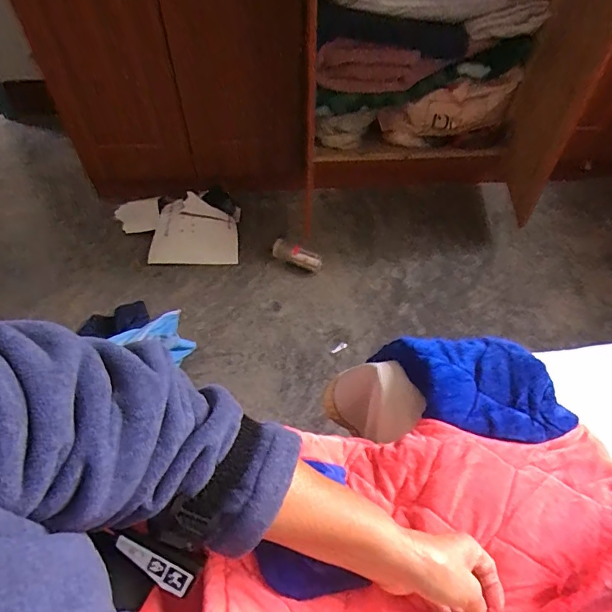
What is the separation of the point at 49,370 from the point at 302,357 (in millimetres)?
887

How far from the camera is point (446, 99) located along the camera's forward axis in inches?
54.31

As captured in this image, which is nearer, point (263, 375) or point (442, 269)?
point (263, 375)

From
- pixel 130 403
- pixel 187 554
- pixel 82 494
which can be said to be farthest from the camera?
pixel 187 554

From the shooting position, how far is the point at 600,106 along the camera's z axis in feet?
4.925

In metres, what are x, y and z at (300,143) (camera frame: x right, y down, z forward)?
(-0.018, -0.516, 1.419)

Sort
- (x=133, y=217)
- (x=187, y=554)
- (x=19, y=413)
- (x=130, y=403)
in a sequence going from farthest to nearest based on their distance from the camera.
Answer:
(x=133, y=217) > (x=187, y=554) > (x=130, y=403) > (x=19, y=413)

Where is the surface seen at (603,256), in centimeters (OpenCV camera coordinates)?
(93.1, -15.4, 139.4)

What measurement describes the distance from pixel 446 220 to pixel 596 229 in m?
0.506

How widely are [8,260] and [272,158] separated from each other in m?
0.842

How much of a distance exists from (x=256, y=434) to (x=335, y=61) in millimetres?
1177

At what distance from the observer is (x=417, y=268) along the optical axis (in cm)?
131.1

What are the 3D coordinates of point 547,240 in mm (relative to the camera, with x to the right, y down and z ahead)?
(755, -204, 1394)

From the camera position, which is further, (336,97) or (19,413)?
(336,97)

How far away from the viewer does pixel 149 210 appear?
138.7 cm

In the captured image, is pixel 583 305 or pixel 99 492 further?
pixel 583 305

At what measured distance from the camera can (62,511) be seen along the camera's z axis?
0.791ft

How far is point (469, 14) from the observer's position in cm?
124.0

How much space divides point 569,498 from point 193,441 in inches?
14.90

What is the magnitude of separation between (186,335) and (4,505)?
97.2 centimetres

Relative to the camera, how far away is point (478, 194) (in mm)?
1497

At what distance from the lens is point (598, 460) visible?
0.458 m

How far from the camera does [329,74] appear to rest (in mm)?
1251
